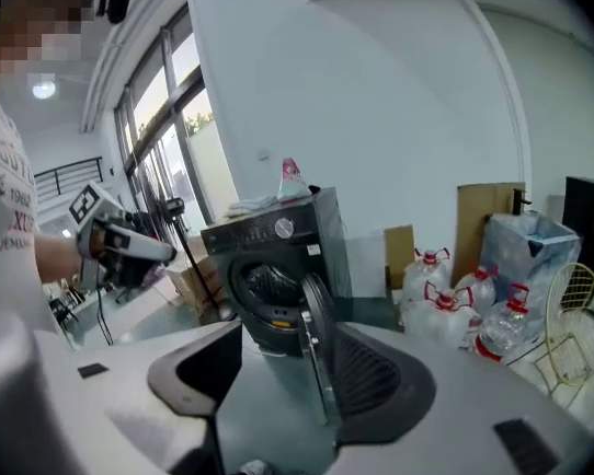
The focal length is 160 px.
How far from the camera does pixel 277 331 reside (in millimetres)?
791

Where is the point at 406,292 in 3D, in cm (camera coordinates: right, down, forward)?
(65.2, 32.8, 86.7)

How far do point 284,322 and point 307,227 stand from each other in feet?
1.745

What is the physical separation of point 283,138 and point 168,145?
2.289m

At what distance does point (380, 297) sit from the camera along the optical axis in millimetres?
1101

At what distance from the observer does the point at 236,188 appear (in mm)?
1449

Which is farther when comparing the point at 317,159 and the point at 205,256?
the point at 205,256

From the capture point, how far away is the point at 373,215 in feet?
3.647

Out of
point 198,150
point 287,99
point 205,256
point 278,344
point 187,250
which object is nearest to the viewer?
point 278,344

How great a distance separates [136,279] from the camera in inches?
7.22

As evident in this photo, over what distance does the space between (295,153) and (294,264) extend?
0.919 meters

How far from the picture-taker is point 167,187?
2.332 m

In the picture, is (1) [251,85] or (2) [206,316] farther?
(2) [206,316]

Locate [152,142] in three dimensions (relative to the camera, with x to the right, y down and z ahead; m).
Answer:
(-2.508, -1.680, 2.074)

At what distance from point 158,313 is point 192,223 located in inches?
57.76

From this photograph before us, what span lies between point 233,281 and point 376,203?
1.025 m

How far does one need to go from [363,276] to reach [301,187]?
0.752 meters

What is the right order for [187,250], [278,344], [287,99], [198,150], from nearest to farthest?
1. [278,344]
2. [287,99]
3. [187,250]
4. [198,150]

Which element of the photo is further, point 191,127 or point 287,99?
point 191,127

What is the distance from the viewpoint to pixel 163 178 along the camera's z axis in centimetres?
229.9

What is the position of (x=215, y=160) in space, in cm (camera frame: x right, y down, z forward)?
(-101.1, -96.9, 181.6)

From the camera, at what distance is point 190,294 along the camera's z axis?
4.867ft

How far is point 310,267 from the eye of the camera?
57.0cm
